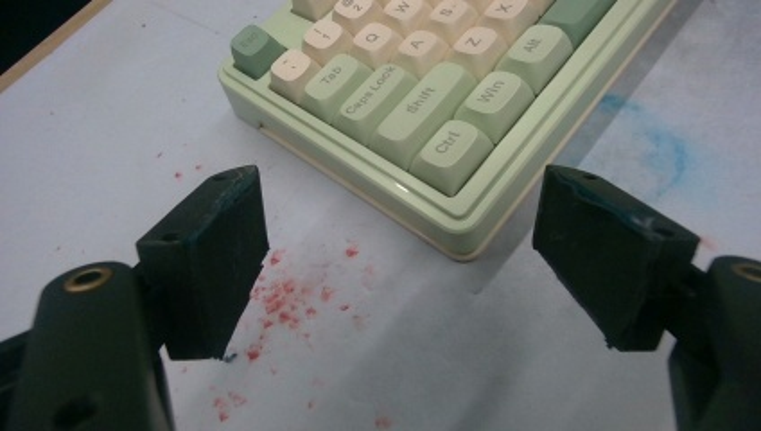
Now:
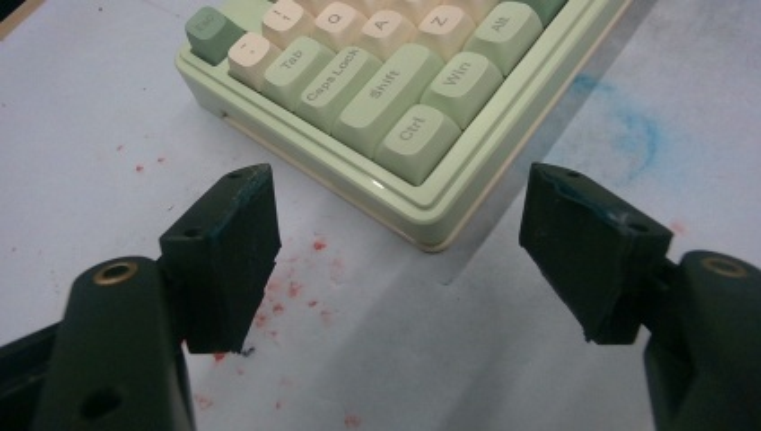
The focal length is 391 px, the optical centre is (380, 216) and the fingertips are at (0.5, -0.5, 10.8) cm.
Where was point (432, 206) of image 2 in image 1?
[465, 216]
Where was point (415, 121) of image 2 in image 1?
[450, 135]
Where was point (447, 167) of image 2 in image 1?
[480, 180]
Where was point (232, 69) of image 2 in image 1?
[273, 83]
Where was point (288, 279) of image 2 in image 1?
[320, 283]
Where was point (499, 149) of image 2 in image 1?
[530, 164]
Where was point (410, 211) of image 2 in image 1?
[443, 220]
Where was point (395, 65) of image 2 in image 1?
[431, 82]
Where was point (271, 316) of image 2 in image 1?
[304, 319]
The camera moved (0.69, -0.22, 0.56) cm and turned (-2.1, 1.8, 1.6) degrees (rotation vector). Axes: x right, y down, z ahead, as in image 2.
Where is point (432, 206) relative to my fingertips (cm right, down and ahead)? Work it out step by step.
Same point in image 1: (465, 216)
Lens distortion: small
With the camera's turn undone = (465, 216) rotated by (2.1, -1.8, -1.6) degrees = (452, 200)
Shift in x = 452 - 432 = 20 px
Pixels from centre = 452 - 380 = 72 px
Depth = (focal length * move right - pixels from centre * move ahead) / shift = (391 * 0.69 - 72 * 0.56) / 20 = (269.79 - 40.32) / 20 = 229.47 / 20 = 11.5 cm
Right of the camera = (x - centre x) * depth / focal length = (432 - 380) * 11.5 / 391 = 1.5 cm
Down from the camera = (y - centre y) * depth / focal length = (206 - 216) * 11.5 / 391 = -0.3 cm
Offset = (right, down, depth) - fingertips = (1.5, -0.3, 11.5) - (0.5, -0.5, 10.8) = (1.0, 0.2, 0.7) cm
Between the fingers? maybe
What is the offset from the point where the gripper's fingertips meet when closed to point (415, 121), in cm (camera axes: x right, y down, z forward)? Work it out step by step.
Same point in image 1: (450, 135)
Lens distortion: small
With the camera's turn undone = (450, 135) rotated by (2.1, -1.8, -1.6) degrees = (435, 119)
Shift in x = 435 - 415 = 20 px
Pixels from centre = 435 - 380 = 55 px
Depth = (focal length * move right - pixels from centre * move ahead) / shift = (391 * 0.69 - 55 * 0.56) / 20 = (269.79 - 30.8) / 20 = 238.99 / 20 = 11.9 cm
Right of the camera = (x - centre x) * depth / focal length = (415 - 380) * 11.9 / 391 = 1.1 cm
Down from the camera = (y - centre y) * depth / focal length = (121 - 216) * 11.9 / 391 = -2.9 cm
Offset = (right, down, depth) - fingertips = (1.1, -2.9, 11.9) - (0.5, -0.5, 10.8) = (0.6, -2.4, 1.1) cm
Between the fingers? no
